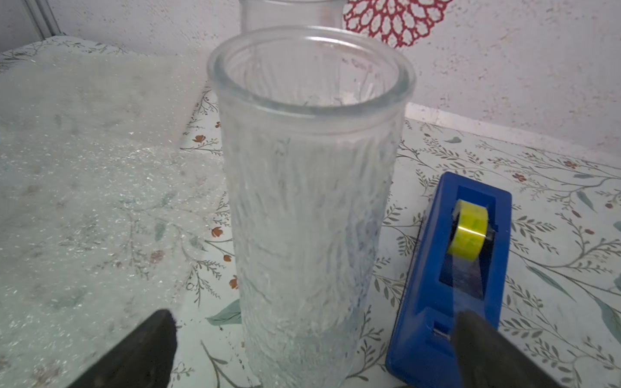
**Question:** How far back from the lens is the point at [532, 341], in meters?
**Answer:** 0.236 m.

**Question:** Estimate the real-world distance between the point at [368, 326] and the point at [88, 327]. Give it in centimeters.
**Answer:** 21.2 cm.

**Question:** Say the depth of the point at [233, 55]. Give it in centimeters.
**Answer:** 9.4 cm.

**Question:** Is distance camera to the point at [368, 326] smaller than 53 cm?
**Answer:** Yes.

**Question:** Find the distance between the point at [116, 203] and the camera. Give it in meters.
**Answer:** 0.310 m.

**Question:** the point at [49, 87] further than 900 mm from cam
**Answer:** No.

